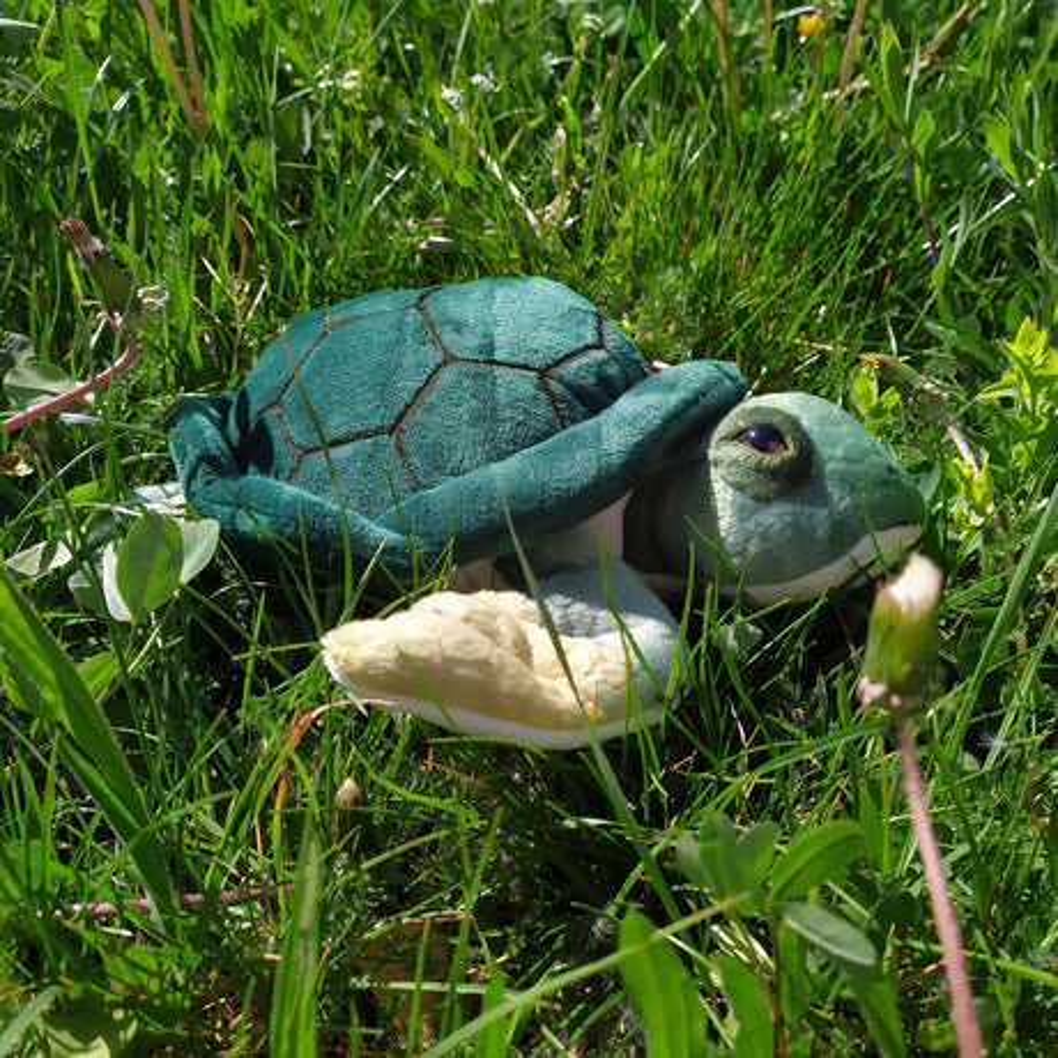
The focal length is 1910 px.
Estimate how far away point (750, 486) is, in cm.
51.7
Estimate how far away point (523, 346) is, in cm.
53.2
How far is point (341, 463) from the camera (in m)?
0.520
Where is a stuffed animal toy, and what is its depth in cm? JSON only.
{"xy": [534, 479], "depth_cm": 50.3}
